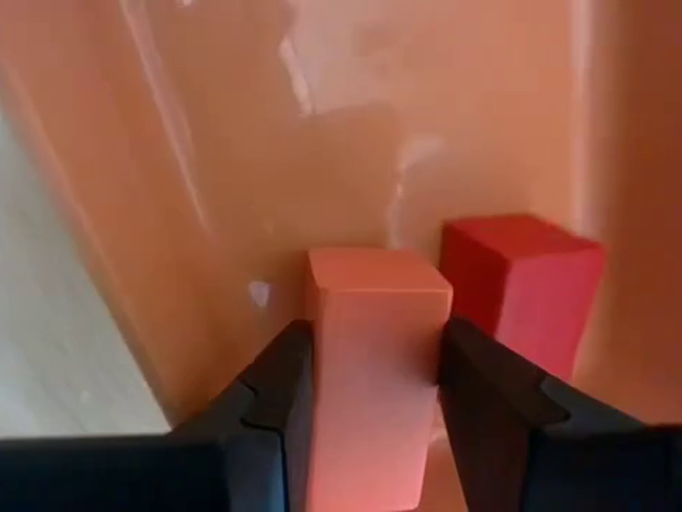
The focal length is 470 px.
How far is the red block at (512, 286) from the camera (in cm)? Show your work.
Real size ≈ 3.9 cm
Edge pixels: (441, 265), (588, 310)
Size in pixels = sqrt((588 - 441)^2 + (310 - 265)^2) = 154 px
Depth = focal length * real size / size in pixels = 470 * 3.9 / 154 = 11.9 cm
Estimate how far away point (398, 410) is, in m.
0.102
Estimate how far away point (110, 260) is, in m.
0.114
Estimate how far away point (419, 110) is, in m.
0.116
